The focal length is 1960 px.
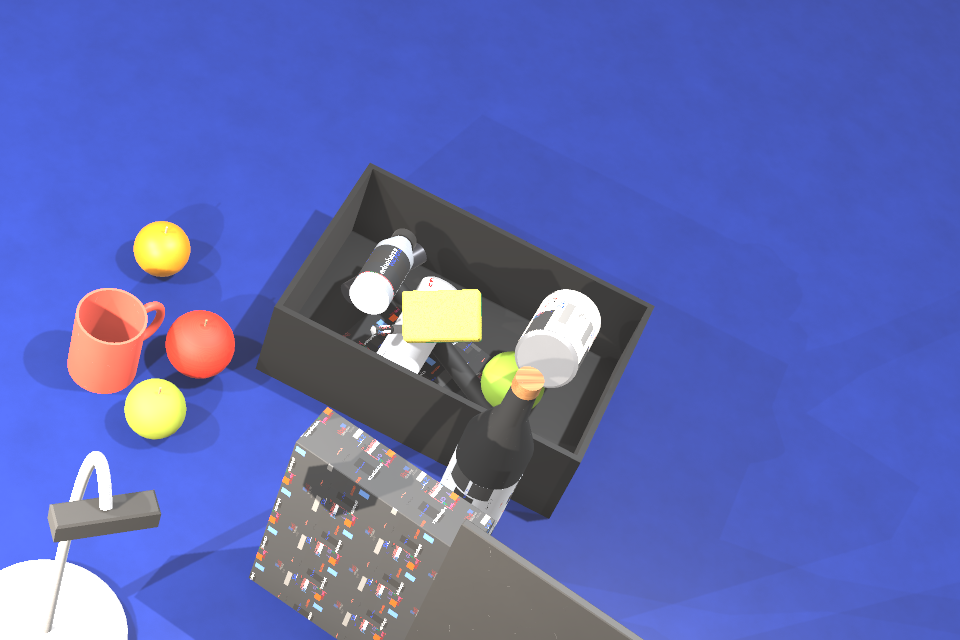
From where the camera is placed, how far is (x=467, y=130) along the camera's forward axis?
2580 millimetres

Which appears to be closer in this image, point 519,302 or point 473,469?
point 473,469

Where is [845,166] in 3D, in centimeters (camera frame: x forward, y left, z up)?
(273.3, -51.1, 21.5)

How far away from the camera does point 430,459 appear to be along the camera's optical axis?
2.247 metres

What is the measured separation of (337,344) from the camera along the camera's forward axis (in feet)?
7.119

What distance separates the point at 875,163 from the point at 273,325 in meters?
0.995

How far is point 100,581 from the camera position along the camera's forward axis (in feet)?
6.637

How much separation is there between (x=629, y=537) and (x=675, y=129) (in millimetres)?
677

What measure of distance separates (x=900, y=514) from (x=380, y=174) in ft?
2.475

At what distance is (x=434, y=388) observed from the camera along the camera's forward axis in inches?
84.96

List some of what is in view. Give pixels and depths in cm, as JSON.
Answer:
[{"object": "battery", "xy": [387, 329], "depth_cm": 222.0}, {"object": "bottle", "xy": [383, 272], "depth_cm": 223.1}]

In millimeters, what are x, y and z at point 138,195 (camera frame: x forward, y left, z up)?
(2366, 413, 151)

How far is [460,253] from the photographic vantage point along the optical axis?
237.3 cm

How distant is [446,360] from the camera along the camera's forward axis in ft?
7.494

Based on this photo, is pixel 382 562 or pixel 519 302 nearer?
pixel 382 562

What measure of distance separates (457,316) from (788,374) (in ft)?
1.636

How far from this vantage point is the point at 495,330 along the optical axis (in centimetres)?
238.4

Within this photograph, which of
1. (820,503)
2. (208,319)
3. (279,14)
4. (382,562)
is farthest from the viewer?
(279,14)
